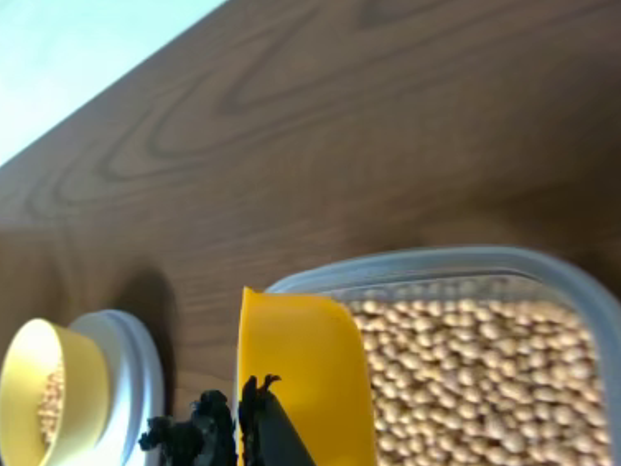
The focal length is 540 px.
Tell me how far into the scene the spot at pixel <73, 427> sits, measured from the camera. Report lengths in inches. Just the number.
13.9
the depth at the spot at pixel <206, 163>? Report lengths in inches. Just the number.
17.1
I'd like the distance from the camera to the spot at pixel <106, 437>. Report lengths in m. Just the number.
0.377
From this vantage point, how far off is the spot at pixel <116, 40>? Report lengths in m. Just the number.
0.514
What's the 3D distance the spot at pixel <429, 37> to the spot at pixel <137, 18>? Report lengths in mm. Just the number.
295
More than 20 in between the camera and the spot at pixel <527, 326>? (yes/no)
no
